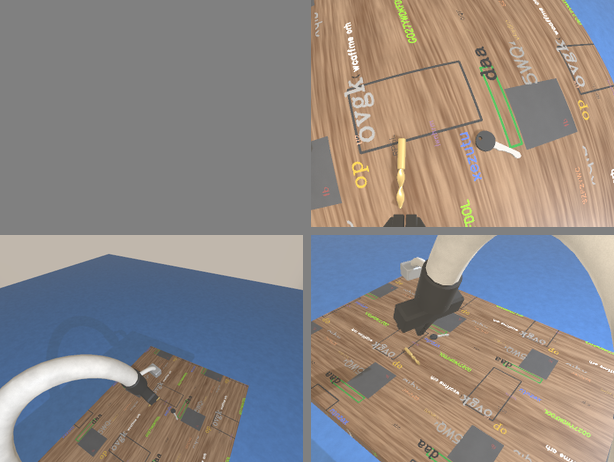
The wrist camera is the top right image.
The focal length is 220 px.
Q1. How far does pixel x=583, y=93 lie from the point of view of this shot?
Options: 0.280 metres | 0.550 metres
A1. 0.280 metres

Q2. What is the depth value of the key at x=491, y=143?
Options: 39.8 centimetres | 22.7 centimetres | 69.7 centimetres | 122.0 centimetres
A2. 22.7 centimetres

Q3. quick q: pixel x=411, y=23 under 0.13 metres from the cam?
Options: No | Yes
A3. No

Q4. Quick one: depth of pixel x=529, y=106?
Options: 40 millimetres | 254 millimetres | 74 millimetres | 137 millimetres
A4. 254 millimetres

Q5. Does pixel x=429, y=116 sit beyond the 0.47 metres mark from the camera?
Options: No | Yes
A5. No

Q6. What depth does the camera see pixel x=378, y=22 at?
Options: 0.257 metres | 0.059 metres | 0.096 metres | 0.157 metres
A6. 0.257 metres

